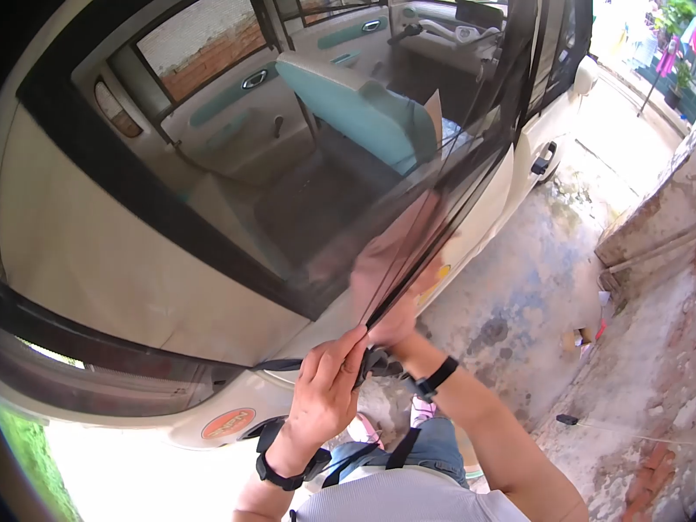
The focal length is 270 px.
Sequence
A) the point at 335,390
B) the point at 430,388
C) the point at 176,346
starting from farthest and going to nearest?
1. the point at 430,388
2. the point at 176,346
3. the point at 335,390

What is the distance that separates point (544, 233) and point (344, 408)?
5.048 feet

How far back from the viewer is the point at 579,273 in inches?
43.01

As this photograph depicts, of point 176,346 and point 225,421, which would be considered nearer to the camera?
point 176,346

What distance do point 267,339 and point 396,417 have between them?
1.027m

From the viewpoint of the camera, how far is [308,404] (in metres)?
0.260

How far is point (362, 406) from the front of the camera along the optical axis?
1.172 m

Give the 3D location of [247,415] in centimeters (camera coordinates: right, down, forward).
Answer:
(-19.2, 28.4, 41.3)

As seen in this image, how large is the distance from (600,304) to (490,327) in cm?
72.7

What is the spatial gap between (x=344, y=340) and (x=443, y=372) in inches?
7.35

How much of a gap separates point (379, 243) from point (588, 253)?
1540mm

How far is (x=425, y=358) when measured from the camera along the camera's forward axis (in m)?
0.378

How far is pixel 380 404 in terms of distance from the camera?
1147 mm

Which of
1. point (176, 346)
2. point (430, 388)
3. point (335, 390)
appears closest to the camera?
point (335, 390)

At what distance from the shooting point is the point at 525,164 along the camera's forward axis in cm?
52.9

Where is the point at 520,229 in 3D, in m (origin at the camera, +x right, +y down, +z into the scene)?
(0.984, -0.180, 1.300)

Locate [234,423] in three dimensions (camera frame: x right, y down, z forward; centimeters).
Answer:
(-21.9, 30.1, 40.4)

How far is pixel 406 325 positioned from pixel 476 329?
983mm

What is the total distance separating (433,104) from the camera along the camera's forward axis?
740 mm

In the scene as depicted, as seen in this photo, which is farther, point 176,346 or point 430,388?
point 430,388

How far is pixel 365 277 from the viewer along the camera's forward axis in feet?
1.224

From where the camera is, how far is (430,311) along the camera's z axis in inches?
51.07
